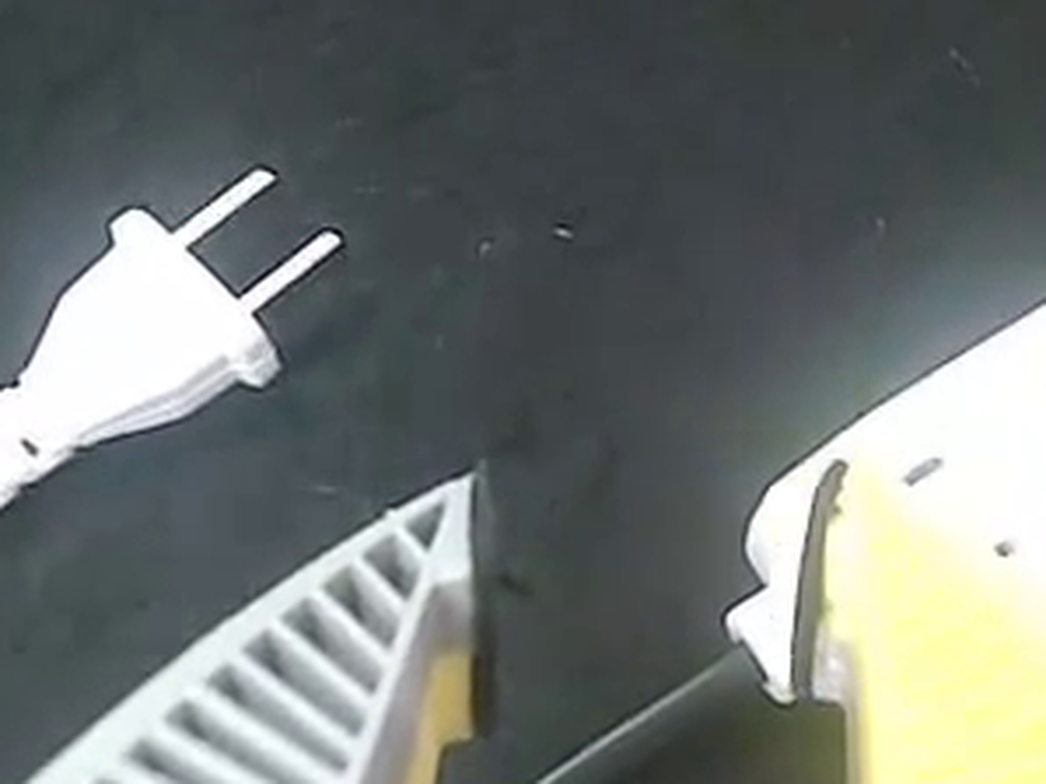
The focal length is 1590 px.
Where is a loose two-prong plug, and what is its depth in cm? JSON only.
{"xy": [131, 337], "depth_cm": 18.6}
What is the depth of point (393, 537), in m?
0.120
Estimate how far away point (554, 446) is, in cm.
19.7
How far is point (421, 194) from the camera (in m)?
0.212
